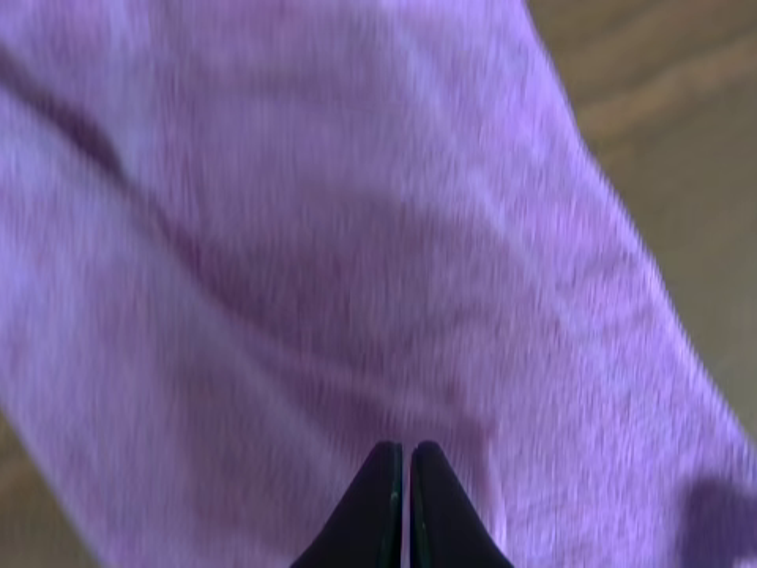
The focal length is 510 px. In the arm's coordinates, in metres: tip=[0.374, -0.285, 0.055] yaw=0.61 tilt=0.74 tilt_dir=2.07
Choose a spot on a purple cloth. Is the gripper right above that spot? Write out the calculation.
Purple cloth: pixel (265, 223)
Spot straight below the gripper: (380, 451)
Error right in the image ≈ -0.039 m
Error up in the image ≈ 0.070 m
Image right, in the arm's axes = (cos(yaw), sin(yaw)) = (cos(0.61), sin(0.61)) = (0.820, 0.573)
Image up, in the arm's axes = (-sin(yaw), cos(yaw)) = (-0.573, 0.820)
Move = error right × image right + error up × image up = -0.039 × (0.820, 0.573) + 0.070 × (-0.573, 0.820) = (-0.072, 0.035) m
Goal = tip + move = (0.374, -0.285) + (-0.072, 0.035) = (0.302, -0.250) m
Length of the move = √((-0.072)² + 0.035²) = 0.080 m
Lined up (within 0.02 m)? 0.080 ≥ 0.02, so no
